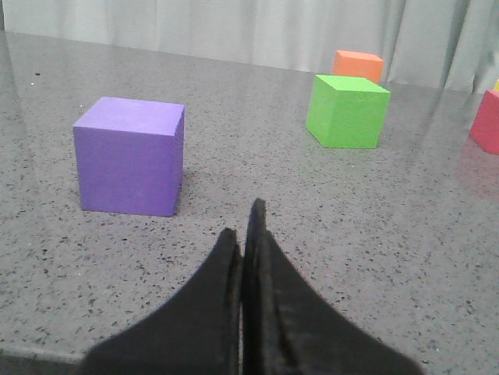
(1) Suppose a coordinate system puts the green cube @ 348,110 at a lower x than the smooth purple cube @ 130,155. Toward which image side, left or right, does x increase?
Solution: Left.
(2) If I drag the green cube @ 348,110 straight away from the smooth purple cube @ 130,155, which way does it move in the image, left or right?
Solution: Right.
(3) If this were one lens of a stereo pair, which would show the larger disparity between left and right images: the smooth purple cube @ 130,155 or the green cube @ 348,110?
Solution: The smooth purple cube.
